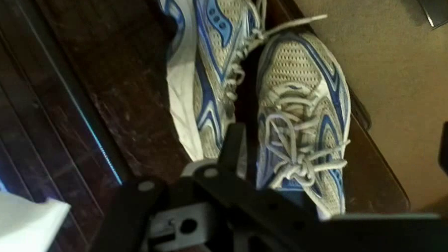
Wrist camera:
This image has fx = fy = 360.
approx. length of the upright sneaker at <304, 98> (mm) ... 172
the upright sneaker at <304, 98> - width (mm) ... 103
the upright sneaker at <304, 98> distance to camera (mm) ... 391
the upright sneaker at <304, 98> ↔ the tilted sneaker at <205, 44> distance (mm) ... 121
